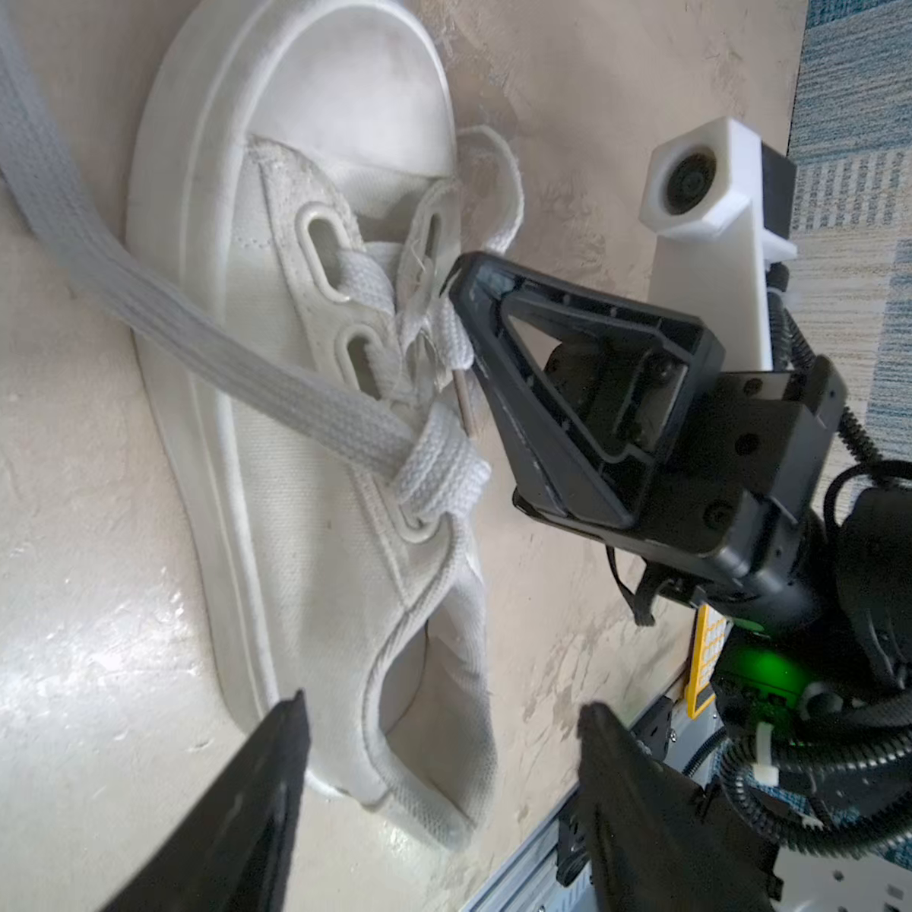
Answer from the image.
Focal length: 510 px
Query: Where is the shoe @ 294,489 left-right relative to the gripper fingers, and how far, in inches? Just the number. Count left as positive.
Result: +1.5
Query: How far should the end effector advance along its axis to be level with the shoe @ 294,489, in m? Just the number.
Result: 0.056
